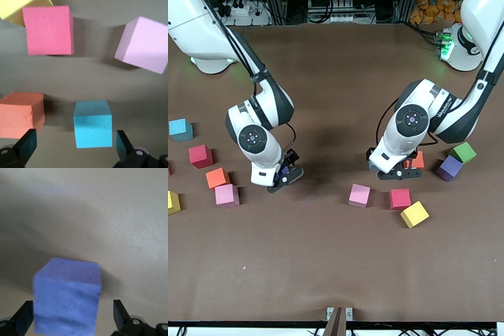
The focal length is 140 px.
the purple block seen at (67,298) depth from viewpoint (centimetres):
11
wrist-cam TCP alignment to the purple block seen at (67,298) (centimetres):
left 0 / up 3
